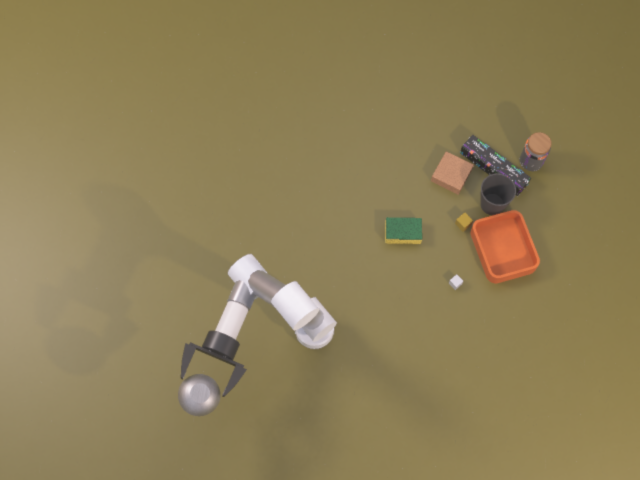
Query: I need to know if the tray located at (504, 246) is closer than 1 meter to the camera. Return a boolean.
Result: False
Query: Measure the straight-line distance from the tray located at (504, 246) to the sponge located at (403, 230). Answer in m.
Result: Approx. 0.26 meters.
Query: The box located at (452, 173) from the cup located at (496, 193), distance, in m?
Result: Approx. 0.12 meters.
Query: How far does the box located at (452, 173) lie from the point of view of this shot, in m?
Result: Approx. 2.55 meters.
Query: Please report the distance between the lens and the spot at pixel (485, 208). Answer in m.
Result: Approx. 2.51 meters.
Query: closer one? the spot at pixel (374, 17) / the spot at pixel (474, 443)
Result: The spot at pixel (474, 443).
Query: which of the spot at pixel (241, 319) and the spot at pixel (527, 176) does the camera see from farther away
Result: The spot at pixel (527, 176).
Query: Estimate how far from the lens the sponge located at (403, 230) is. Answer in m.
Result: Approx. 2.49 meters.
